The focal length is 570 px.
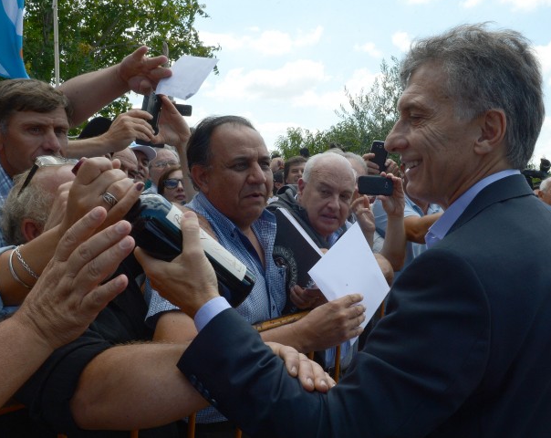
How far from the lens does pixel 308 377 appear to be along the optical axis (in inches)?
61.3

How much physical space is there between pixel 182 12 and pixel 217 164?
1769 cm

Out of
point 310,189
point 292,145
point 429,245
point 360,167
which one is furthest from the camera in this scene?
point 292,145

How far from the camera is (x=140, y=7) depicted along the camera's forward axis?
17.8 m

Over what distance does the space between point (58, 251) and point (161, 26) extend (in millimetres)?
18853

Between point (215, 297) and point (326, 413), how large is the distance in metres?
0.41

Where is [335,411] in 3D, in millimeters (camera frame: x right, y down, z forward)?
(150, 485, 1429)

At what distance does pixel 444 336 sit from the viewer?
4.35ft

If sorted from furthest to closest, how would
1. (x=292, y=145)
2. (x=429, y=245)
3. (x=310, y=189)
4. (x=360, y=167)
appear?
(x=292, y=145)
(x=360, y=167)
(x=310, y=189)
(x=429, y=245)

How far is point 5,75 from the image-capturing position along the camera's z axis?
4.51 metres

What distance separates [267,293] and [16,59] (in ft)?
10.7

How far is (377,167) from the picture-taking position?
4579 mm

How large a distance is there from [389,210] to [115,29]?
16.4 m

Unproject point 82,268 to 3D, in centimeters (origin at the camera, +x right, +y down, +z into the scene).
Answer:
(-44, 11, 131)

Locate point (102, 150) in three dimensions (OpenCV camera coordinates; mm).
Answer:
(-1074, -428, 3532)

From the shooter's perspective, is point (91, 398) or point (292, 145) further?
point (292, 145)

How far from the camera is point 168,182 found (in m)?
5.13

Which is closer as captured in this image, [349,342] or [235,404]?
[235,404]

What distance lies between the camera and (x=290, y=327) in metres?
2.35

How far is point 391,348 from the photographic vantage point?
1.40 meters

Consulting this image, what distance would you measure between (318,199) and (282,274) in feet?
3.49

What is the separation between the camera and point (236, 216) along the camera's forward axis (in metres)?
2.78

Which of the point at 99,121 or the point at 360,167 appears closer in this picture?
the point at 99,121
